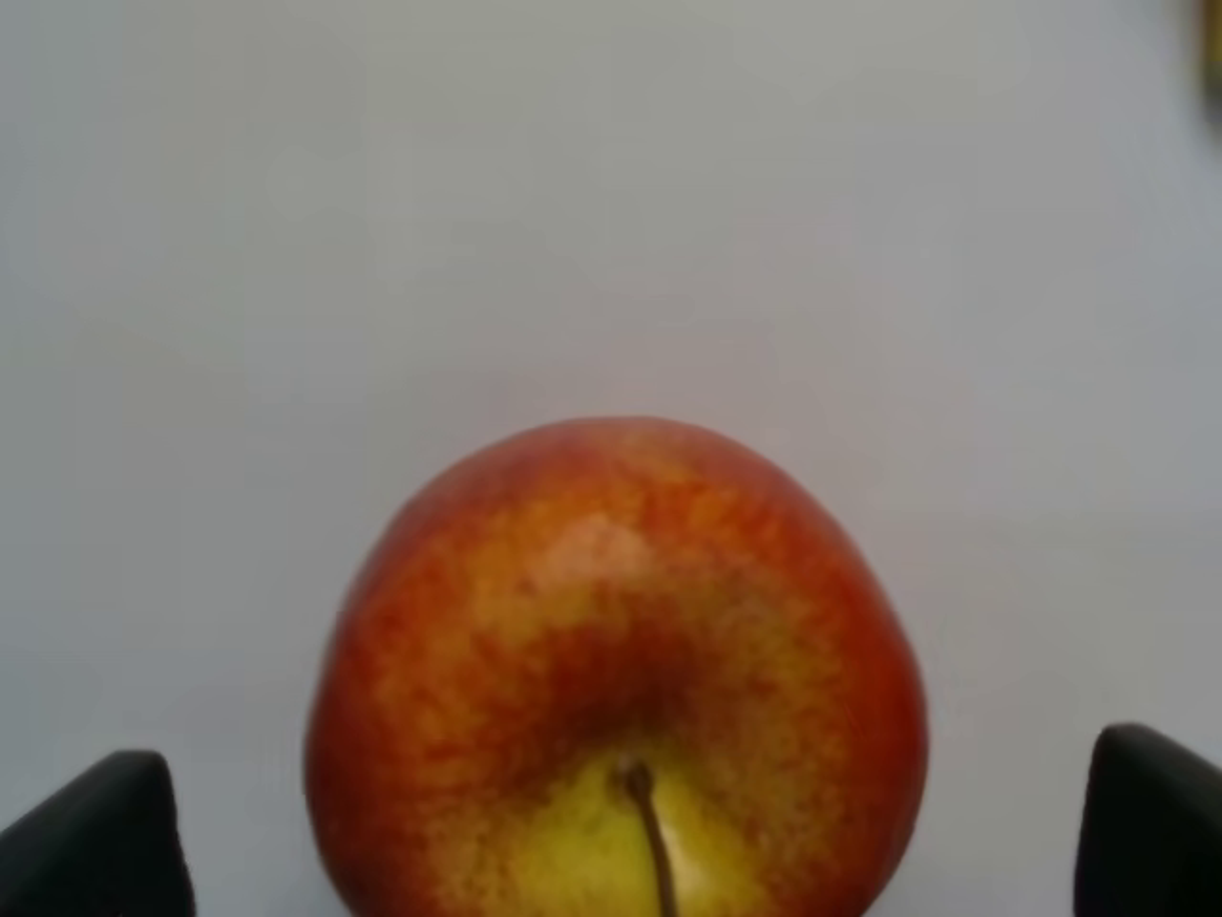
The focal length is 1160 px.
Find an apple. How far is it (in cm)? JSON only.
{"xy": [621, 682], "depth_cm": 12.7}
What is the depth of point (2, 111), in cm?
17.6
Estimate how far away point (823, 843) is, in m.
0.131
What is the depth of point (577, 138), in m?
0.174
